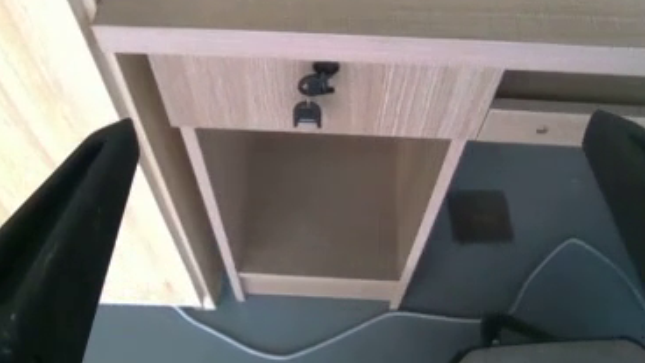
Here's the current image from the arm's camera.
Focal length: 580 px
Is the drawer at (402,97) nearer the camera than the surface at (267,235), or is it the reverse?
The drawer at (402,97)
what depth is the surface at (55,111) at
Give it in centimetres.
50.1 centimeters
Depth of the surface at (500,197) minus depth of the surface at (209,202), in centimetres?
45.4 centimeters
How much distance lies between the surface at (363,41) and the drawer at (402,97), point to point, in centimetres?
9.1 centimeters
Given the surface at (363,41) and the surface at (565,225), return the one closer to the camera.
The surface at (363,41)
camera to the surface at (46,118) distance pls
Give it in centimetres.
50.9 centimeters
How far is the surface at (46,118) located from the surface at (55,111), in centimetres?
1.5 centimeters
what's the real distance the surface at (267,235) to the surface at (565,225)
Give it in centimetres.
58.0 centimeters
